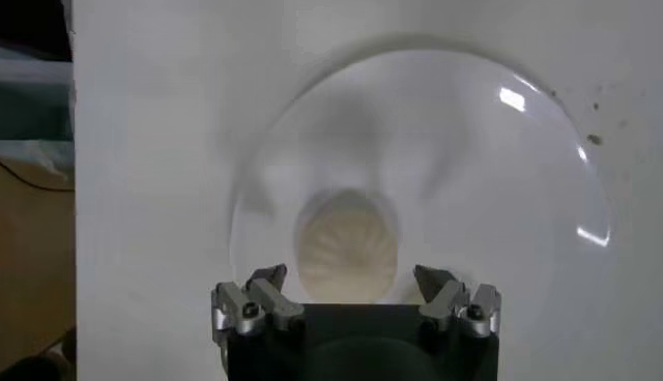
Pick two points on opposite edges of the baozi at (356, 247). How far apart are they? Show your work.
Actual size ≈ 8.0 cm
Edge pixels: (298, 247), (397, 247)
Size in the image = 397 - 298 = 99 px
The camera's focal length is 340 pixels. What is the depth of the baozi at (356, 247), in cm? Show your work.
Distance = focal length × actual size / size in the image = 340 × 8.0 / 99 = 27.5 cm
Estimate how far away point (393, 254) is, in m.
0.28
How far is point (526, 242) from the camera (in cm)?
30.2
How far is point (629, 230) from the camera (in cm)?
31.8
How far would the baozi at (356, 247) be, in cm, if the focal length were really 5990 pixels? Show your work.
Distance = focal length × actual size / size in the image = 5990 × 8.0 / 99 = 484.0 cm
